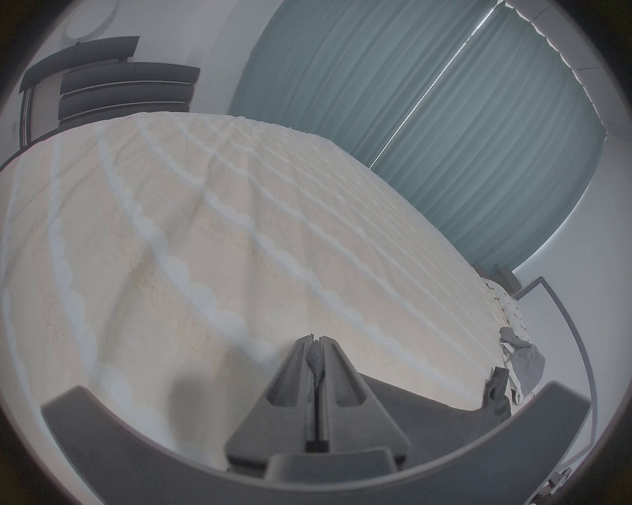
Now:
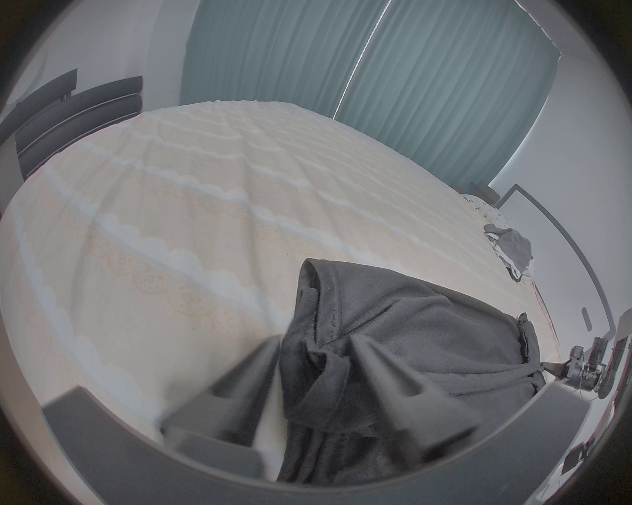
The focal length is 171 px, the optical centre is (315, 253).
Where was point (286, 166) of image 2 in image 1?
[227, 264]
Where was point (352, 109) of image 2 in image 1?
[391, 163]
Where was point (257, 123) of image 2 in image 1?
[259, 158]
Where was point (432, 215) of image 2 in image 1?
[451, 344]
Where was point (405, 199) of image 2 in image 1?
[423, 323]
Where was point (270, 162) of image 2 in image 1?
[203, 252]
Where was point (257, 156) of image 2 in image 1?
[194, 231]
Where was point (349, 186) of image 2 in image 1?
[334, 316]
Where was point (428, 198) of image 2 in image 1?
[453, 305]
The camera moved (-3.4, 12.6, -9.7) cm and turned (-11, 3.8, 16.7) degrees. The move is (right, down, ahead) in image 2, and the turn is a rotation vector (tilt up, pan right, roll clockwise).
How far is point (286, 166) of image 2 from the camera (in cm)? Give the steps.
Same point in image 1: (227, 264)
Lens distortion: too large to triangulate
Depth ~ 21.8 cm
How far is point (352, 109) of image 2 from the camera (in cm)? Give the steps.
Same point in image 1: (391, 163)
Lens distortion: too large to triangulate
Depth ~ 112.4 cm
